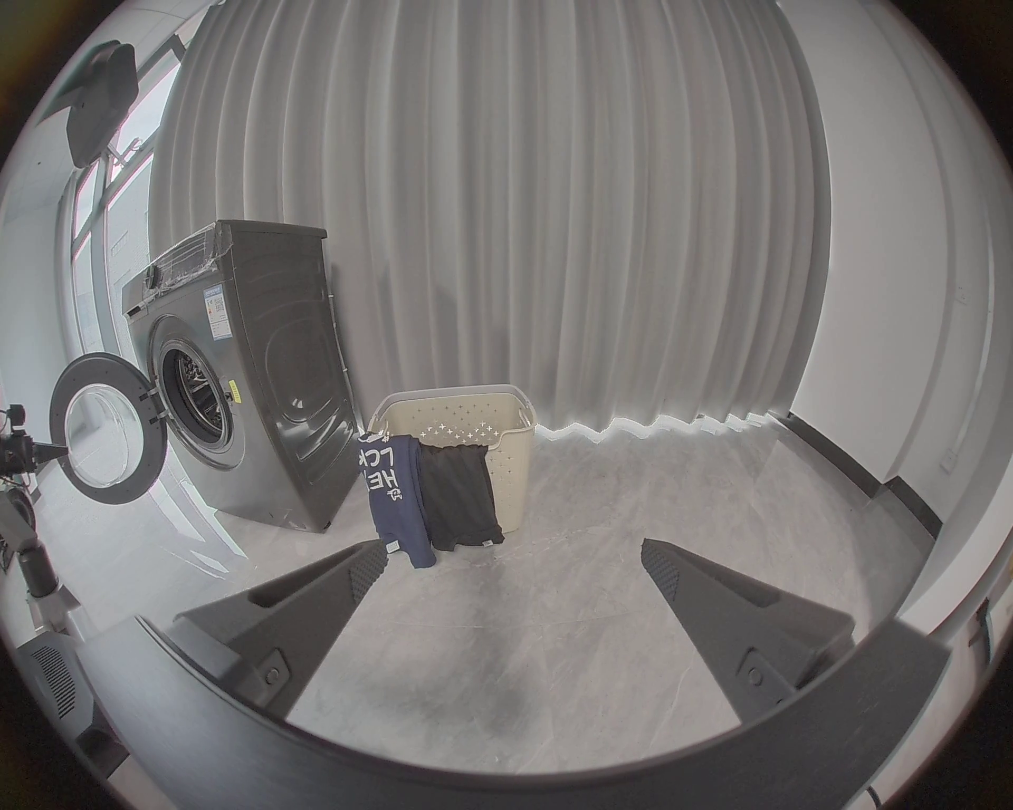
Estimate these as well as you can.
Prompt: Quick one: is the black garment at [455, 482] under 200 mm wide? True or false?
Response: True

Prompt: Farther one, the black garment at [455, 482] or the basket?
Response: basket

